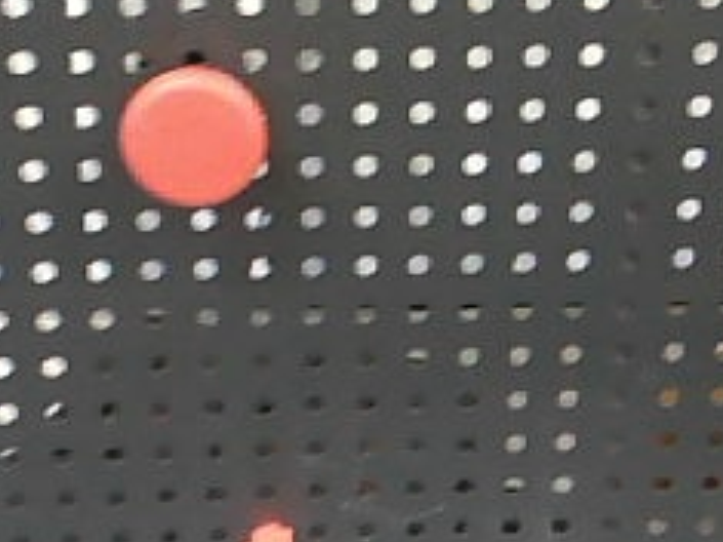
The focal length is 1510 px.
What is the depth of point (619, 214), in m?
0.44
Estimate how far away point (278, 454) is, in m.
0.48
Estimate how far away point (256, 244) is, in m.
0.44
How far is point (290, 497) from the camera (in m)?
0.48
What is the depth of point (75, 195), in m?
0.43
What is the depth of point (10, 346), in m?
0.45
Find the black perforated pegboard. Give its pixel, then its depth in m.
(56, 284), 0.446 m
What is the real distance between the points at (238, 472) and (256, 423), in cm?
1.8
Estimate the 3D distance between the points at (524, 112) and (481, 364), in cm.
8.1
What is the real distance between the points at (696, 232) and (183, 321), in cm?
15.5
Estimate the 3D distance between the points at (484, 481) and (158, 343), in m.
0.11
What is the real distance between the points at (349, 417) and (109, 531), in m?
0.09
